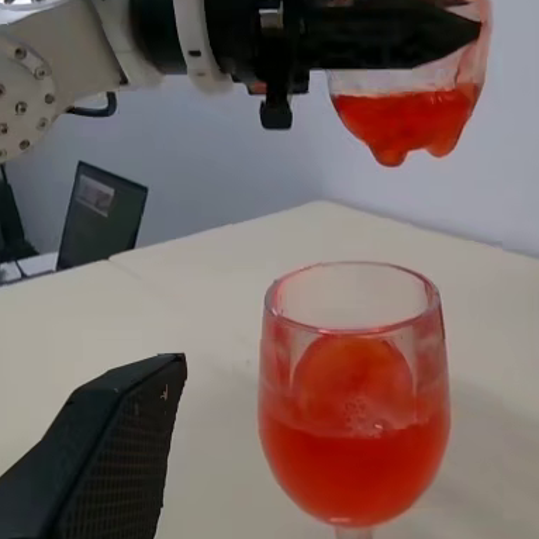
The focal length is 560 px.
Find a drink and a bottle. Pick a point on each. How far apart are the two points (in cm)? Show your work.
Drink: pixel (355, 442), depth ≈ 16.5 cm
Bottle: pixel (398, 111), depth ≈ 24.2 cm
Offset in the image plane ≈ 13.0 cm
Depth offset = 24.2 - 16.5 = 7.7 cm
Distance = √(offset in the image plane² + depth offset²) = √(13.0² + 7.7²) = 15.1 cm
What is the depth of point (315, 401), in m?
0.164
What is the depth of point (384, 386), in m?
0.161
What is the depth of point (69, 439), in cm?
6.7
